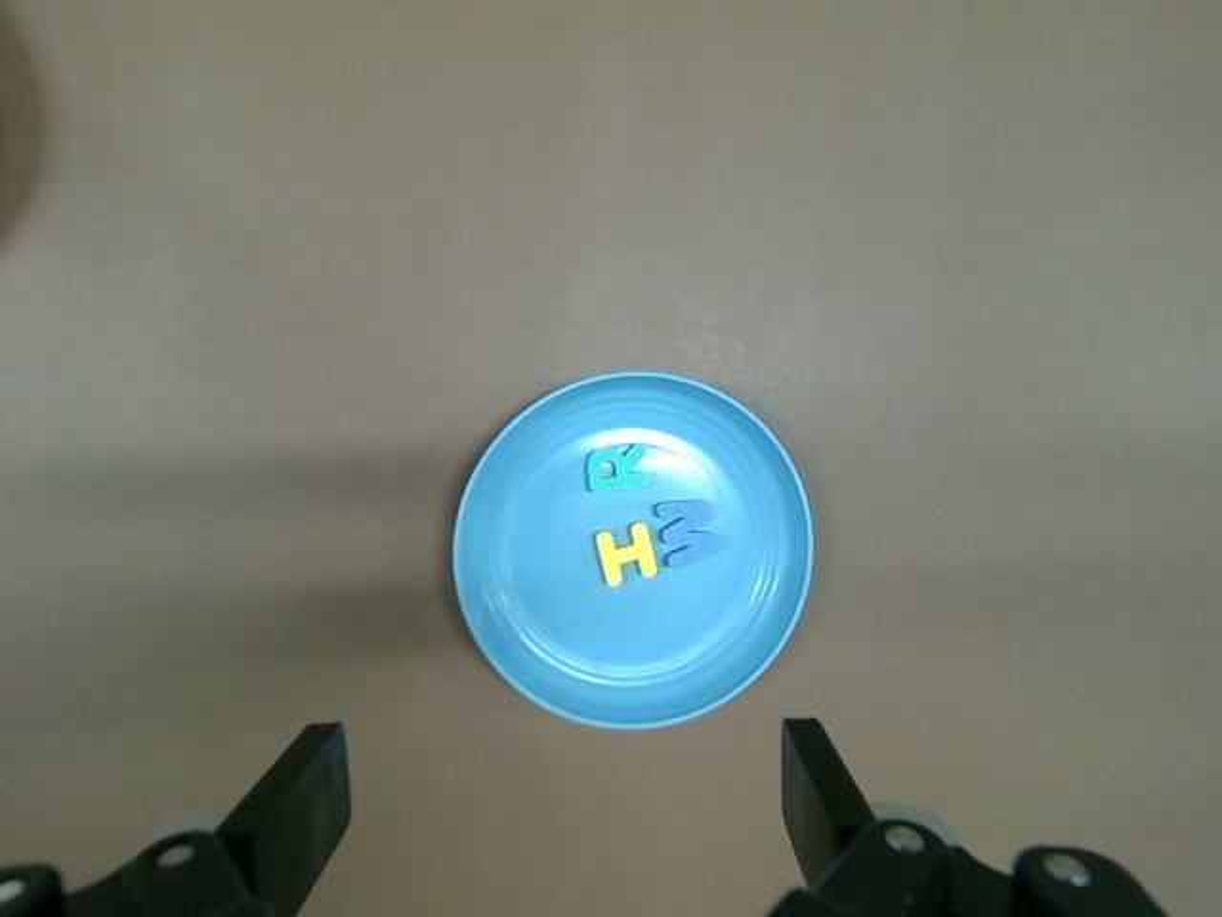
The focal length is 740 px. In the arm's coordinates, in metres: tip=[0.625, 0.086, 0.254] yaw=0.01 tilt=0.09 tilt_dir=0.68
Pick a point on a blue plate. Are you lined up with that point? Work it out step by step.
Blue plate: pixel (634, 533)
Spot straight below the gripper: (559, 541)
Error right in the image ≈ 0.043 m
Error up in the image ≈ 0.003 m
Image right, in the arm's axes = (cos(yaw), sin(yaw)) = (cos(0.01), sin(0.01)) = (1.000, 0.010)
Image up, in the arm's axes = (-sin(yaw), cos(yaw)) = (-0.010, 1.000)
Move = error right × image right + error up × image up = 0.043 × (1.000, 0.010) + 0.003 × (-0.010, 1.000) = (0.043, 0.003) m
Goal = tip + move = (0.625, 0.086) + (0.043, 0.003) = (0.668, 0.089) m
Distance to move = √(0.043² + 0.003²) = 0.043 m
Lined up (within 0.02 m)? 0.043 ≥ 0.02, so no
